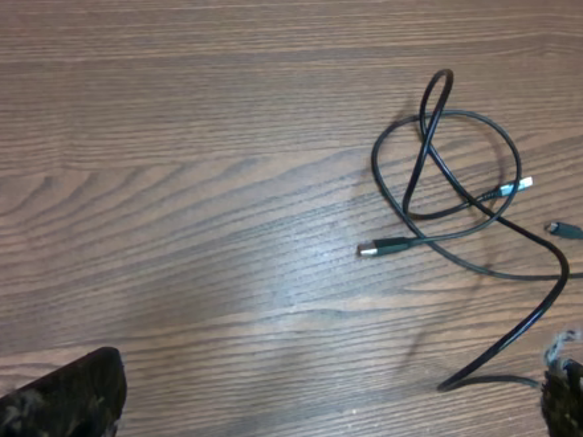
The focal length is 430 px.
What is the distance between the camera and the surface at (437, 154)? Answer in a sentence. -> I'd estimate 36.4 centimeters.
Is the camera more than 20 centimeters away from the surface at (305, 134)? (Y/N) -> Y
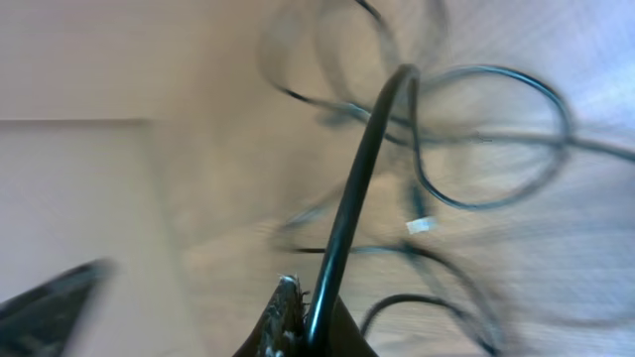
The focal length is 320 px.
What is the distance between the camera and the surface at (37, 90)? Answer in a sentence. -> I'd estimate 63.1 centimeters.
Is the camera more than 20 centimeters away from the surface at (384, 253)? (Y/N) -> Y
